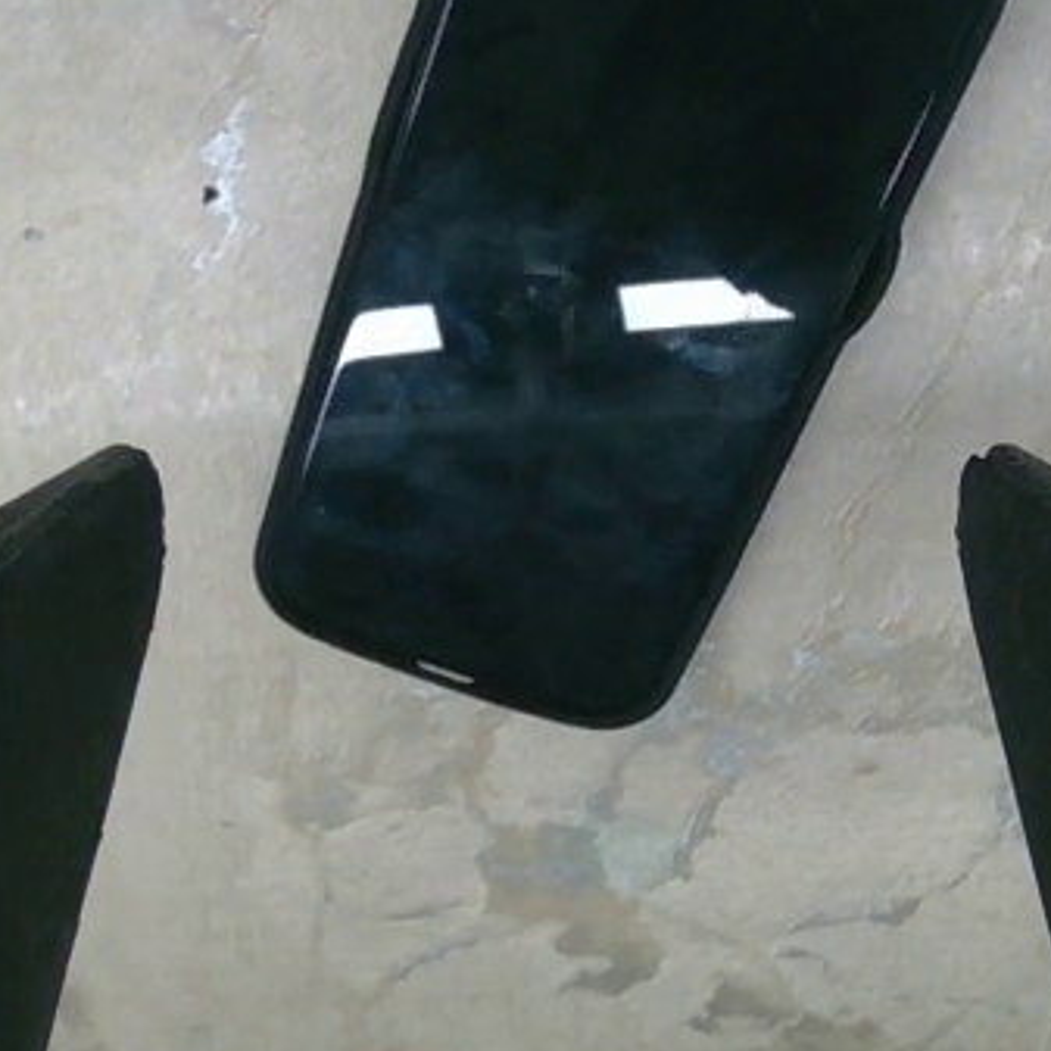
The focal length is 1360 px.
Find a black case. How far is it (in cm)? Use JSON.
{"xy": [631, 222], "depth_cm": 19.7}
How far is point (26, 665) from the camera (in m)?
0.111
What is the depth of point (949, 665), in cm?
23.9
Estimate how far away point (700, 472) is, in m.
0.213
